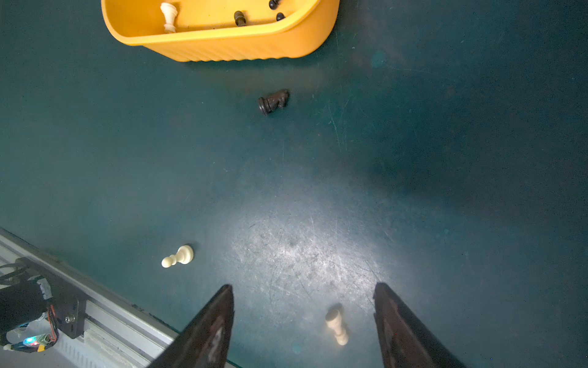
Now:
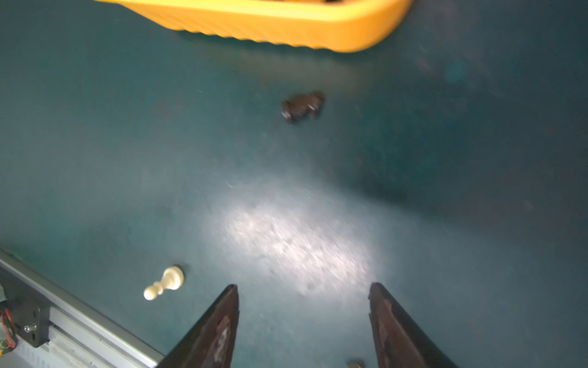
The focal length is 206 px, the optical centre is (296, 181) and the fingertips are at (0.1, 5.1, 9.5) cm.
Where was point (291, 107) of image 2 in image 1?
[265, 101]
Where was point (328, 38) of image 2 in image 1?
[283, 47]
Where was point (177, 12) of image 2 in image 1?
[180, 45]
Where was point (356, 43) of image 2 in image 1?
[305, 49]
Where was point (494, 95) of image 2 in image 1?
[406, 71]
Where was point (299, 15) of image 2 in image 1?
[255, 33]
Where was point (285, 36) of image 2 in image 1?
[256, 52]
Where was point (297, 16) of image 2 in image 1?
[255, 34]
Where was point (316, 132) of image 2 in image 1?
[285, 118]
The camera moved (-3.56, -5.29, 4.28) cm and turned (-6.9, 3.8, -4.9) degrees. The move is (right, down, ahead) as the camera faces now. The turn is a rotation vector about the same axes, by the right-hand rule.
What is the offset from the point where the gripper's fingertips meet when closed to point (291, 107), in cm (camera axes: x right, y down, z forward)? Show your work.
Match in image 1: (265, 101)
Lens distortion: small, but non-square pixels can throw off triangulation
Depth by eye: about 15.9 cm
Right of the camera: about -0.4 cm
Down from the camera: about -5.3 cm
From the fingertips = (right, down, depth) - fingertips = (-0.4, -5.3, 15.9) - (0.1, 5.1, 9.5) = (-0.5, -10.4, 6.4) cm
Would closing now pinch that exact spot? no
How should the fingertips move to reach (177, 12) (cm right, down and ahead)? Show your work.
Match in image 1: (180, 45)
Lens distortion: small, but non-square pixels can throw off triangulation
Depth by eye: about 13.2 cm
Right of the camera: about -7.7 cm
Down from the camera: about -10.1 cm
From the fingertips = (right, down, depth) - fingertips = (-7.7, -10.1, 13.2) - (0.1, 5.1, 9.5) = (-7.8, -15.2, 3.7) cm
Would closing now pinch that exact spot? no
